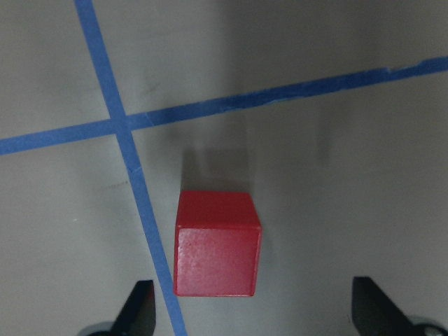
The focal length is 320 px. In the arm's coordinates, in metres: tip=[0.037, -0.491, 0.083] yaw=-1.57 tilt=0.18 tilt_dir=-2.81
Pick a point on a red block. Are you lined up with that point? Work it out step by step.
Red block: pixel (218, 245)
Spot straight below the gripper: (244, 252)
Gap right in the picture ~ -0.015 m
Gap up in the picture ~ 0.006 m
Picture right, in the arm's axes = (cos(yaw), sin(yaw)) = (cos(-1.57), sin(-1.57)) = (0.001, -1.000)
Picture up, in the arm's axes = (-sin(yaw), cos(yaw)) = (1.000, 0.001)
Move = gap right * picture right + gap up * picture up = -0.015 * (0.001, -1.000) + 0.006 * (1.000, 0.001) = (0.006, 0.015) m
Goal = tip + move = (0.037, -0.491) + (0.006, 0.015) = (0.043, -0.476) m
Length of the move = sqrt(0.006**2 + 0.015**2) = 0.016 m
Lined up (within 0.02 m)? 0.016 < 0.02, so yes
